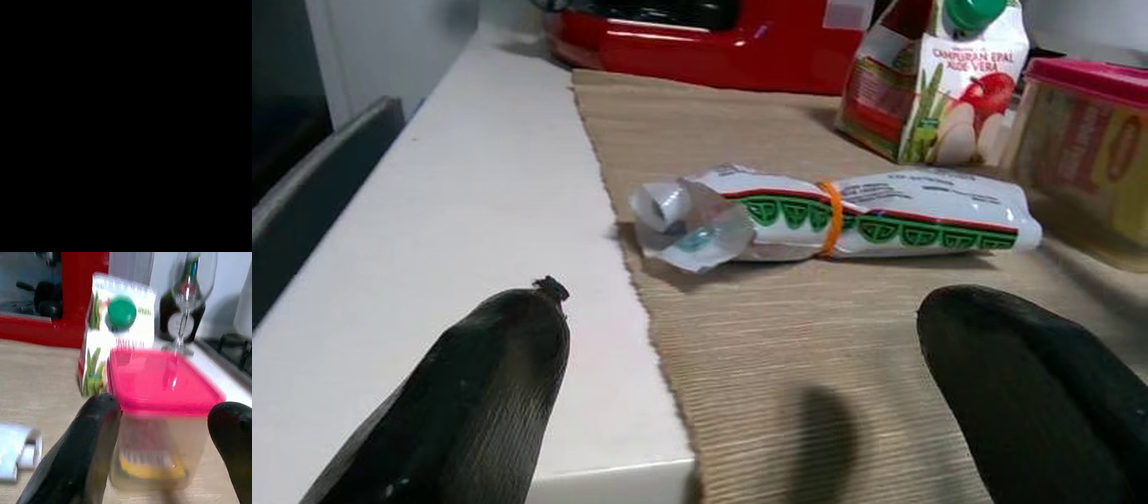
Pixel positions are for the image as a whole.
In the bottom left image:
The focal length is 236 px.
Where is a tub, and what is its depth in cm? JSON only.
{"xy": [160, 419], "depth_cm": 12.9}
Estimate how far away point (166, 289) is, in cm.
57.7
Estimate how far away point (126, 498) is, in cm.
14.0
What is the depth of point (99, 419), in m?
0.076
